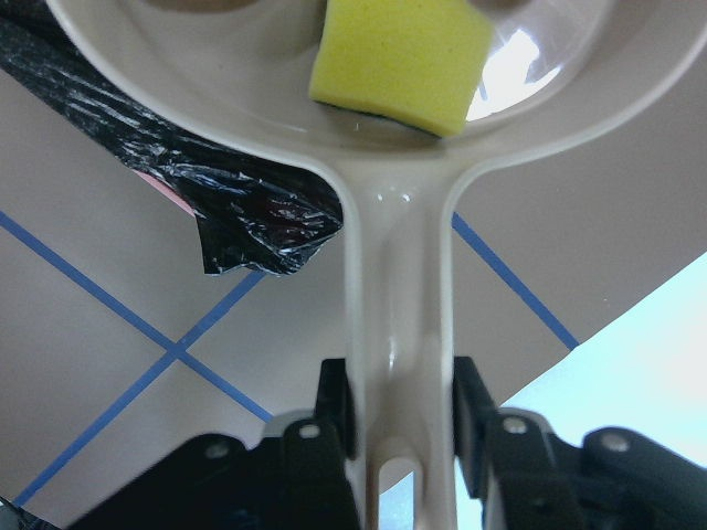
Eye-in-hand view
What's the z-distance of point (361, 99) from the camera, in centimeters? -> roughly 18.1 cm
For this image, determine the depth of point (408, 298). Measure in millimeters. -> roughly 150 mm
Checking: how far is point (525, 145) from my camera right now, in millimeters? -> roughly 160 mm
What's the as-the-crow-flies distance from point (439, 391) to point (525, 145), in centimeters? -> roughly 7.9 cm
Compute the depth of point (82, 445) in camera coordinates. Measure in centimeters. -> roughly 45.2 cm
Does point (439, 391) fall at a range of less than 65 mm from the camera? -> no
